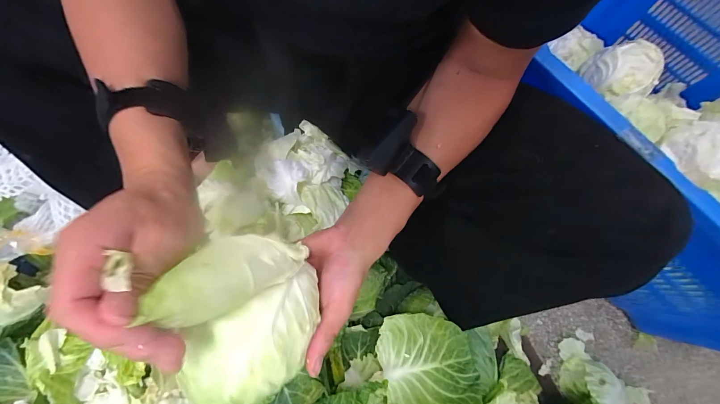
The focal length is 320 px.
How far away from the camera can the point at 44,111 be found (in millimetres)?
452

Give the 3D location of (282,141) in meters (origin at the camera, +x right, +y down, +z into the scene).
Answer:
(-0.116, -0.090, 0.484)

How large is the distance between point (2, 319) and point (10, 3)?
1.529 ft

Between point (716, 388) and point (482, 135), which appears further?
point (716, 388)

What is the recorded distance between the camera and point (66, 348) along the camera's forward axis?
45.8cm

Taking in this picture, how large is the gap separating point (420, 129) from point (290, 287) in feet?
0.675

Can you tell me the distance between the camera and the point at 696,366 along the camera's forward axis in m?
0.648

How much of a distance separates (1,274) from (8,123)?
28.5 centimetres

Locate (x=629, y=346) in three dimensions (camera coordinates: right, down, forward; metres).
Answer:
(0.539, 0.290, 0.650)

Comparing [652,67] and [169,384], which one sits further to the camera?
[652,67]

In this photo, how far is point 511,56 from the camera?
31.3 centimetres

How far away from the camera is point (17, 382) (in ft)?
1.616

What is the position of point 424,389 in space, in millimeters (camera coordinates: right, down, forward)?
(102, 300, 519)

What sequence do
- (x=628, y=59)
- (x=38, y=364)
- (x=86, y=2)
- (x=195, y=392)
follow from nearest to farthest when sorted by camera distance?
1. (x=195, y=392)
2. (x=86, y=2)
3. (x=38, y=364)
4. (x=628, y=59)

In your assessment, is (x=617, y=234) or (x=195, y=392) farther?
(x=617, y=234)

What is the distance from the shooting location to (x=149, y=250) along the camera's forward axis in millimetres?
198

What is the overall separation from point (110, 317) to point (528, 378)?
688mm

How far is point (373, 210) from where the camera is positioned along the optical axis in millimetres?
339

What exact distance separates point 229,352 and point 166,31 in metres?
0.290

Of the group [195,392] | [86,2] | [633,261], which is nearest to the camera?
[195,392]

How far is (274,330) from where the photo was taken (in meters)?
0.253

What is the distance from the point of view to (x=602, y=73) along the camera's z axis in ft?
2.021

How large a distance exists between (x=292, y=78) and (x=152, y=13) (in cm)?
16.3
